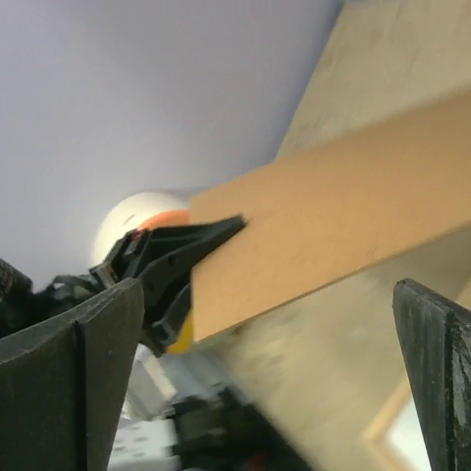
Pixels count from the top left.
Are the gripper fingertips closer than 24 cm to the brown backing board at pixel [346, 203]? yes
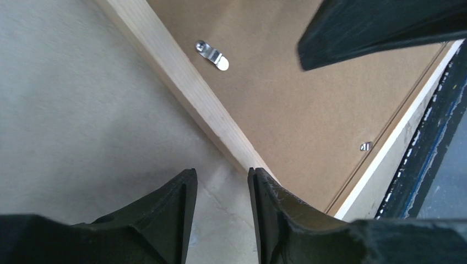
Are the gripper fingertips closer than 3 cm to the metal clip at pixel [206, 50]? no
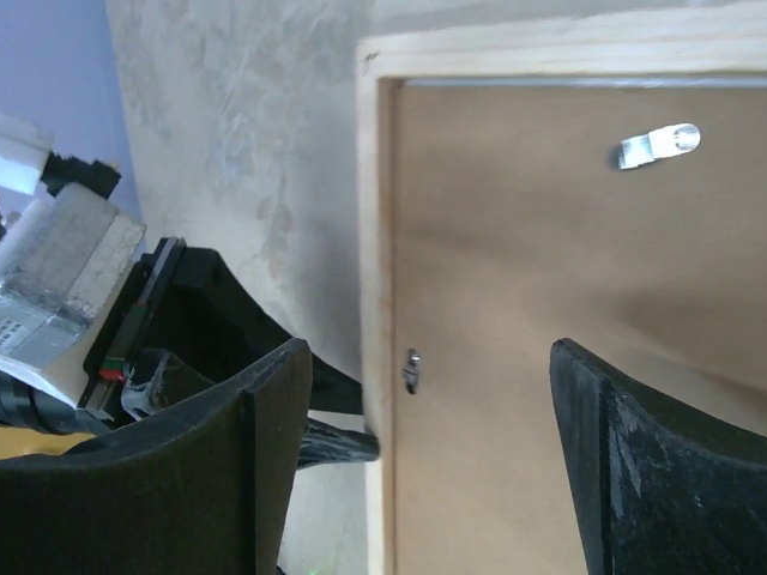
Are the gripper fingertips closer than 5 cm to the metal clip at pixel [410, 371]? no
